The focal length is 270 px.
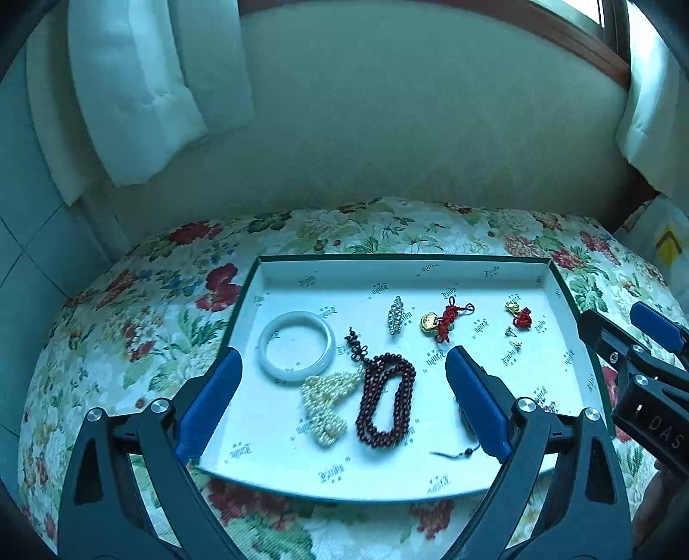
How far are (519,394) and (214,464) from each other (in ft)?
0.847

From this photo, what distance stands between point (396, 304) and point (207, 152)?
406 millimetres

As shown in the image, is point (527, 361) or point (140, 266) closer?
point (527, 361)

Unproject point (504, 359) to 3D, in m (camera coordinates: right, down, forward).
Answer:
(0.146, 0.074, 0.201)

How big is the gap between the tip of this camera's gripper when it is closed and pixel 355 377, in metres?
0.081

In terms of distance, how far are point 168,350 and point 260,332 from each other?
112mm

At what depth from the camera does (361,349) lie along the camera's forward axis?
0.708 ft

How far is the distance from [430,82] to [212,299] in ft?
1.463

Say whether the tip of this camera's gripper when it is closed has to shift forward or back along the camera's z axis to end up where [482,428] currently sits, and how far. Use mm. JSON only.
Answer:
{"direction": "back", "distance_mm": 59}

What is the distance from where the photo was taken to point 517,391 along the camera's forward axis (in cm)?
17.8

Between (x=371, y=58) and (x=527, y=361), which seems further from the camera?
(x=371, y=58)

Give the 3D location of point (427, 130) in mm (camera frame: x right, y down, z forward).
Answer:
(139, -247, 381)

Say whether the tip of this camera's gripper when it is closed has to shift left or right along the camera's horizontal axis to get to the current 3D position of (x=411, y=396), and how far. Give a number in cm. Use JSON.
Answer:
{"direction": "right", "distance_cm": 5.1}

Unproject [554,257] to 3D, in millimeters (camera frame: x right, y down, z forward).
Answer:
(322, -31, 312)

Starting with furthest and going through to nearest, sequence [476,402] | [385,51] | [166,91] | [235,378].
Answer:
[385,51] > [166,91] > [235,378] > [476,402]

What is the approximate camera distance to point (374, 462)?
15.7 cm

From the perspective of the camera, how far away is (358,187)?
0.455m

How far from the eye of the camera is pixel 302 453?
165 mm

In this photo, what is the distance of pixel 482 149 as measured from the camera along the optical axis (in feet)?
1.301

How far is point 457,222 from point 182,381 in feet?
1.294

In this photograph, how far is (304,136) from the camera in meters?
0.389

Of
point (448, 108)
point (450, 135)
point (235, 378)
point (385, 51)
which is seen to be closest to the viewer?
point (235, 378)

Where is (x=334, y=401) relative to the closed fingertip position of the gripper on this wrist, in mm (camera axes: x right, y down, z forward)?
(-7, 58, 54)

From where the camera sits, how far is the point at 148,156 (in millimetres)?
206

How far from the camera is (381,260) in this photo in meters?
0.260

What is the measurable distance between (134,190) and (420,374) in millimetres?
628

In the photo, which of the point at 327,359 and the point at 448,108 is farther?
the point at 448,108
